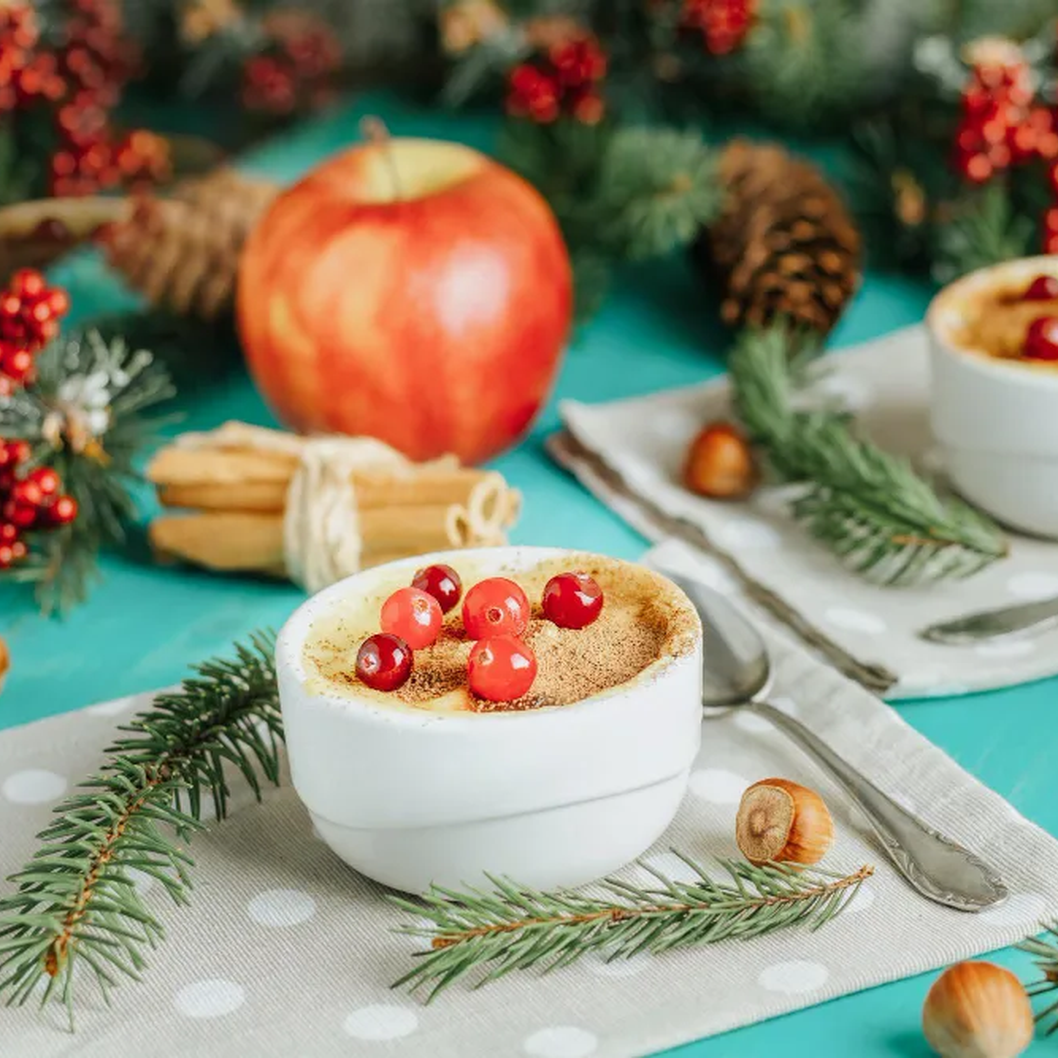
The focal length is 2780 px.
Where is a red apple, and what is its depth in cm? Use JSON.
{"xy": [408, 299], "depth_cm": 72.0}
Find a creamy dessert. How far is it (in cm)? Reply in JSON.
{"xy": [500, 635], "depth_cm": 56.3}
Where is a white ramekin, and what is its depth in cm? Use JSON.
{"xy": [489, 766], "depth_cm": 53.8}
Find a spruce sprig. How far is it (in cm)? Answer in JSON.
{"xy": [611, 919], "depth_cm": 54.5}
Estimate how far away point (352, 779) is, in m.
0.543
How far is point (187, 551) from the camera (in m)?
0.695
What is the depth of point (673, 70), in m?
0.931
